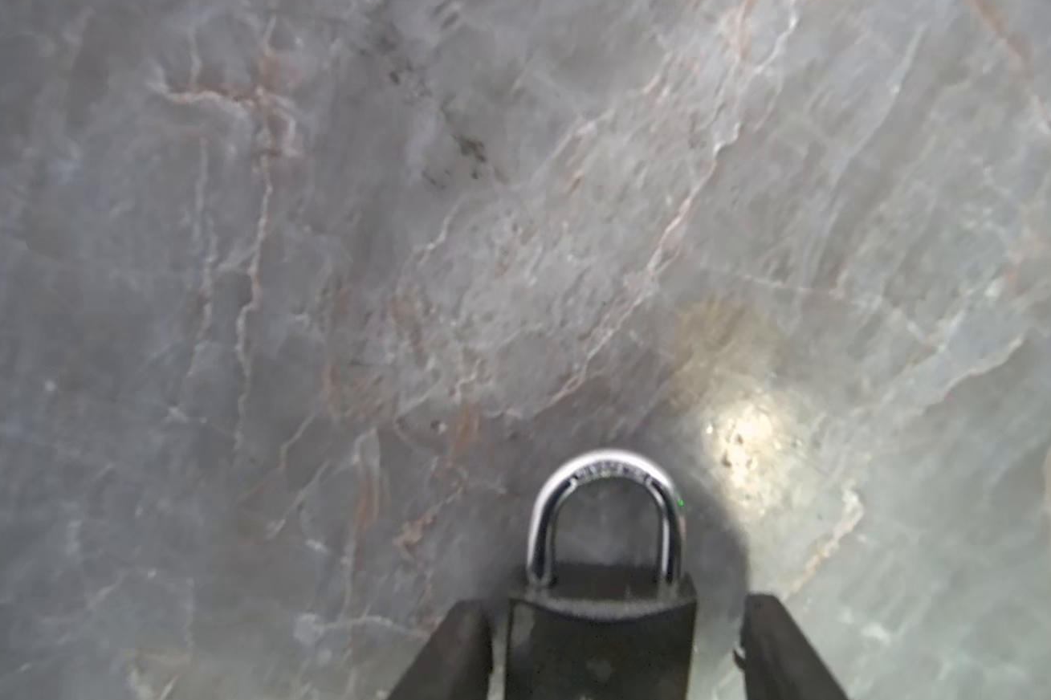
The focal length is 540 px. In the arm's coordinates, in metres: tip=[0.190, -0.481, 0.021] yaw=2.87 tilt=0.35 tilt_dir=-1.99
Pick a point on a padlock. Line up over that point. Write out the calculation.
Padlock: at (594, 676)
Going straight down, the gripper lands at: (602, 639)
Gap right in the picture: about -0.002 m
Gap up in the picture: about -0.001 m
Picture right, in the arm's axes = (cos(yaw), sin(yaw)) = (cos(2.87), sin(2.87)) = (-0.963, 0.268)
Picture up, in the arm's axes = (-sin(yaw), cos(yaw)) = (-0.268, -0.963)
Move = gap right * picture right + gap up * picture up = -0.002 * (-0.963, 0.268) + (-0.001) * (-0.268, -0.963) = (0.002, 0.000) m
Goal = tip + move = (0.190, -0.481) + (0.002, 0.000) = (0.192, -0.481) m
Distance to move = sqrt(0.002^2 + 0.000^2) = 0.002 m
Lined up before the move (within 0.02 m)? 0.002 < 0.02, so yes
